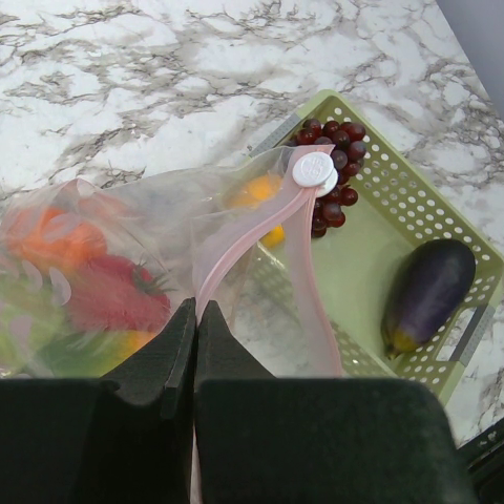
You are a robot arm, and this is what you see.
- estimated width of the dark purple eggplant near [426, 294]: 7.3 cm
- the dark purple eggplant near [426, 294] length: 14.8 cm
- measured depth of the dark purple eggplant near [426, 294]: 44.8 cm
